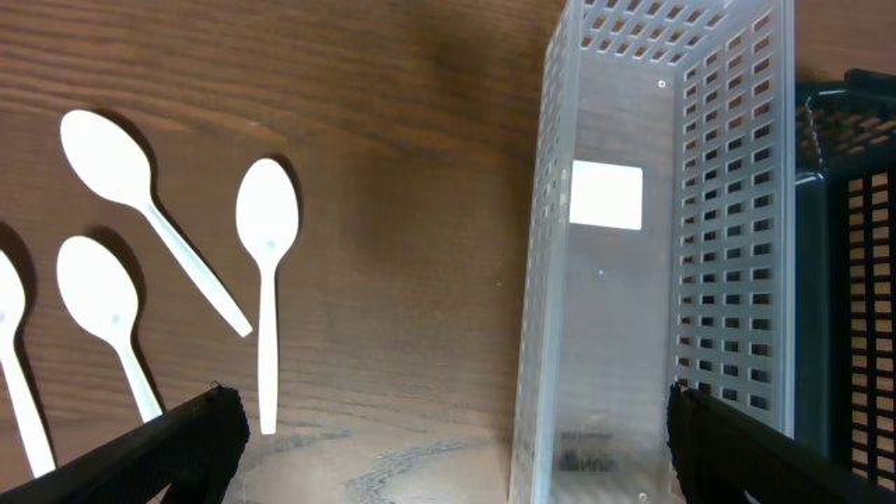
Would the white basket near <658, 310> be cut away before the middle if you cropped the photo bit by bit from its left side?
No.
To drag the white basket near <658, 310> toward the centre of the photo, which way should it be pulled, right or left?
Left.
